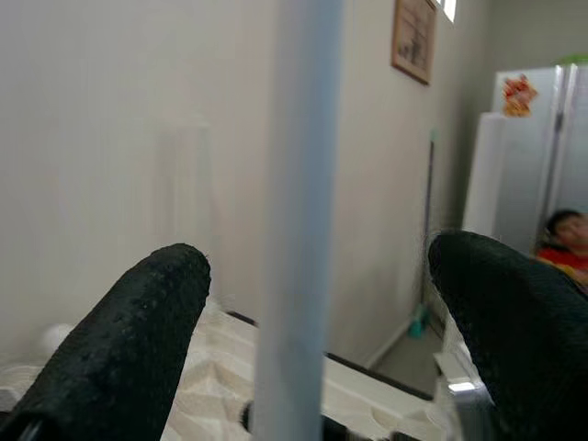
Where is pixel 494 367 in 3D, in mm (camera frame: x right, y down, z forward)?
(39, 29, 73)

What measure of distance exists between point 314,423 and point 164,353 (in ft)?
0.164

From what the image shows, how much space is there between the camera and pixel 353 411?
557 millimetres

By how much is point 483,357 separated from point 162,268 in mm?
69

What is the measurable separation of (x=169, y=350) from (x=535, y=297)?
2.66 inches

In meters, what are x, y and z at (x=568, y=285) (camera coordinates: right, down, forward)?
(0.050, 0.012, 0.068)

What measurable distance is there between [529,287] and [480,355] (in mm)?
19

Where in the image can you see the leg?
[299,183]

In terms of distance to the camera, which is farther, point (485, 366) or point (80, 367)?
point (485, 366)

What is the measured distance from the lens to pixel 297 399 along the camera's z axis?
0.095 metres

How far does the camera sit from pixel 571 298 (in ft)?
0.212

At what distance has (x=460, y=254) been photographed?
3.53 inches

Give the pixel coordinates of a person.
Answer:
[563, 243]

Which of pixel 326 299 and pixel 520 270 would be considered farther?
pixel 326 299

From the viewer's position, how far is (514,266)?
0.247 feet

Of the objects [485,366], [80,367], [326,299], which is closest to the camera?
[80,367]

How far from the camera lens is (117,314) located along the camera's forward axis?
6.4cm

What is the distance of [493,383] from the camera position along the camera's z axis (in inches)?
2.85

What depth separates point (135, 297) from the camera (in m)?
0.068
